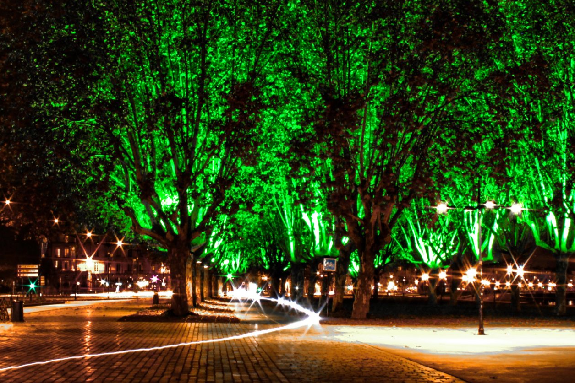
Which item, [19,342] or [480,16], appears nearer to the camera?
[19,342]

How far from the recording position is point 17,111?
3668 cm

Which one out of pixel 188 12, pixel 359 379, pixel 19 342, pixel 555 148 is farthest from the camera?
pixel 555 148

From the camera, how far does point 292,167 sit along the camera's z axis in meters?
38.3

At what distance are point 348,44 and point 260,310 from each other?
80.1 ft

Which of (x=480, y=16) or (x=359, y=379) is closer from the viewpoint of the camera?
(x=359, y=379)

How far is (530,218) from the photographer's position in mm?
49261

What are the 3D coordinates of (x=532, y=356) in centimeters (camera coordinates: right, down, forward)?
(564, 382, 2177)

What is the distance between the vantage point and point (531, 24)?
4119 cm

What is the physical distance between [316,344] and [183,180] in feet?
45.9

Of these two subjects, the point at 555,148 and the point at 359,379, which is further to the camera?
the point at 555,148

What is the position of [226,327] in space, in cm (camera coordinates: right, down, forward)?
(-237, 524, 3529)

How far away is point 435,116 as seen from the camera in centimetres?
3925

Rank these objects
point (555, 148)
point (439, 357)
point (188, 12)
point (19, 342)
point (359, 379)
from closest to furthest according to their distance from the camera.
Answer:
1. point (359, 379)
2. point (439, 357)
3. point (19, 342)
4. point (188, 12)
5. point (555, 148)

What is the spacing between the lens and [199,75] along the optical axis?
123ft

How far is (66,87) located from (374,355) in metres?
18.6

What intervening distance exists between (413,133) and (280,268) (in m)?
37.8

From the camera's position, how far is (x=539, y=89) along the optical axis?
130 ft

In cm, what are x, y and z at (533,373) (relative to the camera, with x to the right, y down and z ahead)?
(454, 337, 1739)

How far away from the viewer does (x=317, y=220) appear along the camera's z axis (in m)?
51.2

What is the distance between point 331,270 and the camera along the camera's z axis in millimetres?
38468

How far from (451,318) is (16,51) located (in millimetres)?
22373

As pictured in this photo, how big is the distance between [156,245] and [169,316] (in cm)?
791
